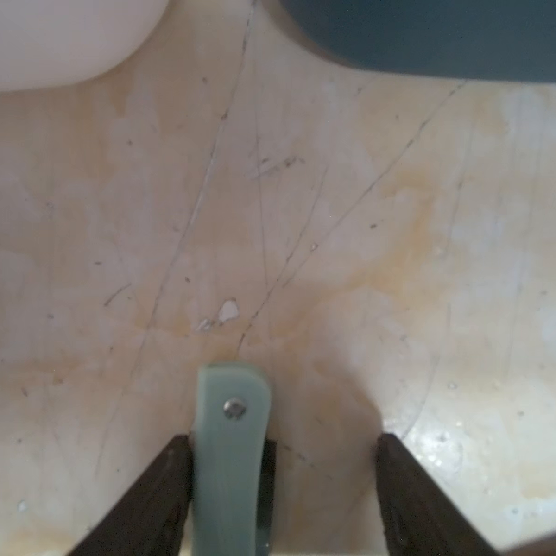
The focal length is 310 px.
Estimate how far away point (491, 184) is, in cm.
9.6
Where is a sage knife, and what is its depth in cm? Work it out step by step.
Location: (231, 461)
Edge pixels: (193, 458), (273, 460)
Apparent span = sqrt((273 - 193)^2 + (460 - 458)^2) = 80 px
True span: about 2.4 cm
Depth = focal length * true span / apparent span = 310 * 2.4 / 80 = 9.3 cm
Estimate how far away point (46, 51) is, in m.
0.074
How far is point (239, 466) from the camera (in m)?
0.090
